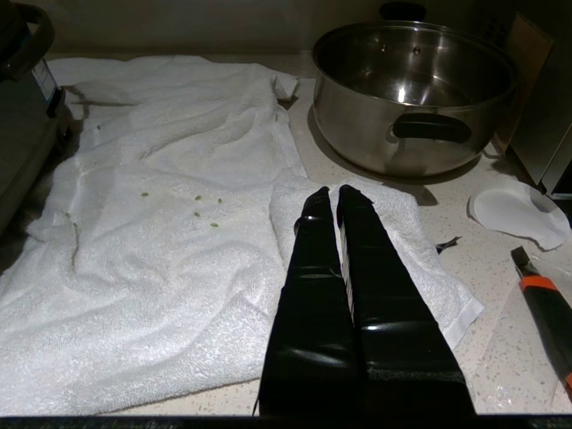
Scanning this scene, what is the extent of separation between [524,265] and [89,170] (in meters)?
0.488

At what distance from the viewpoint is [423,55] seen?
1.823 ft

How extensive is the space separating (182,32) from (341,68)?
0.285 meters

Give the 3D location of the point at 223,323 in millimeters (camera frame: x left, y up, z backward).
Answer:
(50, -90, -321)

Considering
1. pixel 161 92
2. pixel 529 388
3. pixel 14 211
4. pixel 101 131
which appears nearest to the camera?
pixel 529 388

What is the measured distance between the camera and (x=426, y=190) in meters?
0.454

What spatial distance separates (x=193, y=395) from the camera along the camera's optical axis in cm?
29.4

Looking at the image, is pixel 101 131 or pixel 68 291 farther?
pixel 101 131

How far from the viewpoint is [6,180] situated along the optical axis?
1.234 ft

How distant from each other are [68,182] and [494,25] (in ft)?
1.950

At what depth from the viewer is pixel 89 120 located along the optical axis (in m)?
0.554

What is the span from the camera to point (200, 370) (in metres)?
0.297

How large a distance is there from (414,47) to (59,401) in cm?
58.1

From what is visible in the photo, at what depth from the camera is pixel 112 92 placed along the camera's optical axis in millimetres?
602

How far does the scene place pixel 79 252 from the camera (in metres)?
0.386

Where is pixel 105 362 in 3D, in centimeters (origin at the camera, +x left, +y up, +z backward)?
(13.9, -11.5, -30.5)

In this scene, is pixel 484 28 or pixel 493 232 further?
pixel 484 28

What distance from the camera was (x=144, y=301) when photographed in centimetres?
34.5

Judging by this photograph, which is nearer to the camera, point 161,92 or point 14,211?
point 14,211

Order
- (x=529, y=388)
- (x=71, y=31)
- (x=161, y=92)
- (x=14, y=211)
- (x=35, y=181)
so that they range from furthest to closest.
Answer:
(x=71, y=31) → (x=161, y=92) → (x=35, y=181) → (x=14, y=211) → (x=529, y=388)

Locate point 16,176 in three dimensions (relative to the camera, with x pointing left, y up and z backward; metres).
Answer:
(0.259, 0.037, -0.390)

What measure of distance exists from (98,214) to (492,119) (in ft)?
1.448

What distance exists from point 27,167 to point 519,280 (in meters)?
0.503
